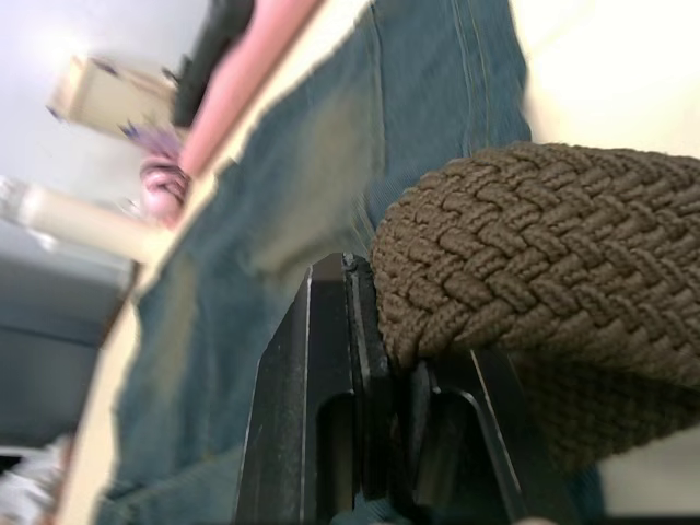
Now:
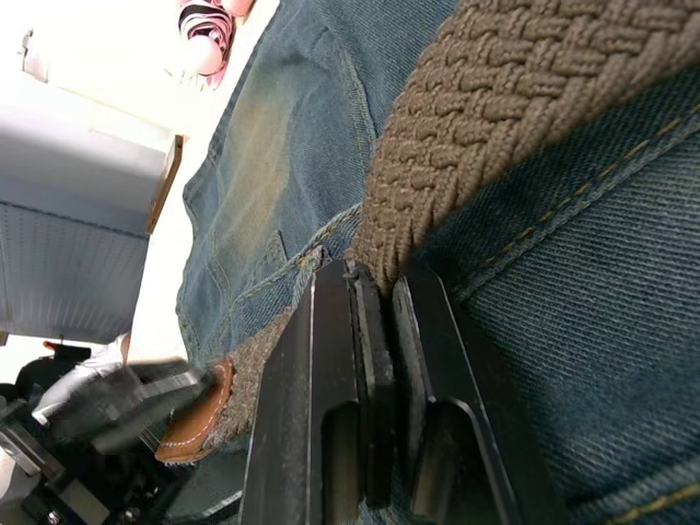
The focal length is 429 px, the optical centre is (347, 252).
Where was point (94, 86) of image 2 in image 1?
[61, 224]
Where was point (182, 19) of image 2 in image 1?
[145, 171]
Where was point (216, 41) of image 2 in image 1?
[173, 191]
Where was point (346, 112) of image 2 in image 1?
[253, 329]
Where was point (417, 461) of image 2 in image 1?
on the gripper
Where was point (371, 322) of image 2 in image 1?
on the gripper
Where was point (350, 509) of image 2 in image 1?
on the gripper
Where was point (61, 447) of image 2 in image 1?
out of view
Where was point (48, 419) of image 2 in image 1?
out of view
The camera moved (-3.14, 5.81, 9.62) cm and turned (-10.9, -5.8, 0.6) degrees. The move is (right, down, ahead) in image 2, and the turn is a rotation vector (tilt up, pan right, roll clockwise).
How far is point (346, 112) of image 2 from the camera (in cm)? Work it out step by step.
Match in image 1: (253, 329)
Lens distortion: small
With the camera's turn undone = (253, 329) rotated by (10.9, 5.8, -0.6) degrees = (299, 247)
Parallax in y = 247 - 112 = 135 px
Pixels from centre = 247 - 252 = -5 px
Depth = (focal length * move down - pixels from centre * move ahead) / parallax = (429 * 5.81 - (-5) * 9.62) / 135 = (2492.49 - (-48.1)) / 135 = 2540.59 / 135 = 18.8 cm
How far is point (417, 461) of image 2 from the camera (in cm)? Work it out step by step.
Match in image 1: it moves with the camera, so can't triangulate
Depth: about 6.0 cm
